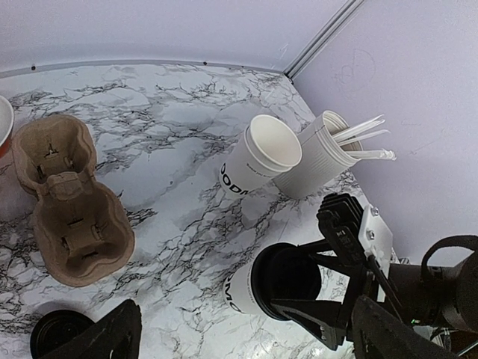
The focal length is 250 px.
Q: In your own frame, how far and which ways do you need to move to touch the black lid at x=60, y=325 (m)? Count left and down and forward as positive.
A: 0.201, 0.135, 0.051
